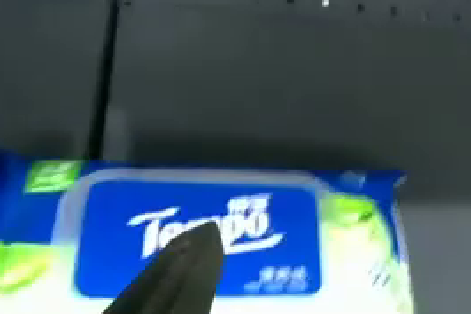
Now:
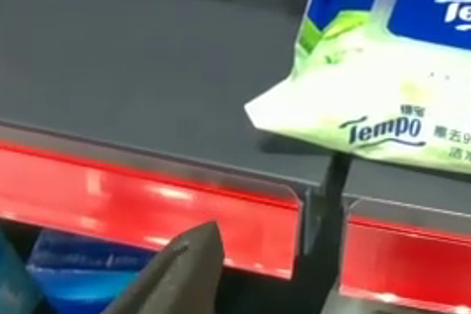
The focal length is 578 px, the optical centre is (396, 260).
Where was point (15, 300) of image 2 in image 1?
out of view
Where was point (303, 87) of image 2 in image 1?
out of view
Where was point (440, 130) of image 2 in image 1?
out of view
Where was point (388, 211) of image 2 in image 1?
out of view
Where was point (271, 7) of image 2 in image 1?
out of view
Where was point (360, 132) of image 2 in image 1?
out of view
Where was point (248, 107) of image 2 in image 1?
out of view
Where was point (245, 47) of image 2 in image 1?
out of view
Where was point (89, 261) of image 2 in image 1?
out of view
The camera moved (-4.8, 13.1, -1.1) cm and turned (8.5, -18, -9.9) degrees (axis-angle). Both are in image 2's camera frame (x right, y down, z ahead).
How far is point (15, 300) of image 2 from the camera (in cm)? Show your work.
Match in image 1: out of view, so can't triangulate
Estimated depth ≈ 63.9 cm
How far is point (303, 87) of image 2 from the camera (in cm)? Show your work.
Match in image 1: out of view, so can't triangulate
Estimated depth ≈ 25.2 cm
